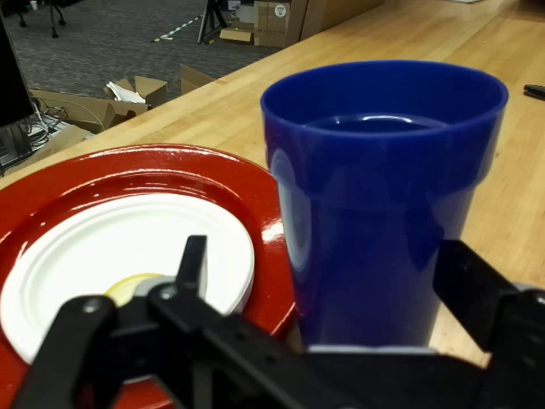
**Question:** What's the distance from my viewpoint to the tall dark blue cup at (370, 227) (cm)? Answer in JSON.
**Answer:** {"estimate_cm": 14.2}

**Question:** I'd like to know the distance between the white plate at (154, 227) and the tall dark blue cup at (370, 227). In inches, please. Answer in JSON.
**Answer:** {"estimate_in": 7.8}

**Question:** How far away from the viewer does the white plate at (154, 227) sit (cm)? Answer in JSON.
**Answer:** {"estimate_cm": 30.1}

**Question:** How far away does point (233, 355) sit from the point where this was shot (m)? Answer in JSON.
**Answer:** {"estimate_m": 0.083}

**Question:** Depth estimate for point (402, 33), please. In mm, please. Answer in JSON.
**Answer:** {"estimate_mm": 829}

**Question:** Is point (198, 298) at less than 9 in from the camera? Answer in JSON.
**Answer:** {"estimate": true}

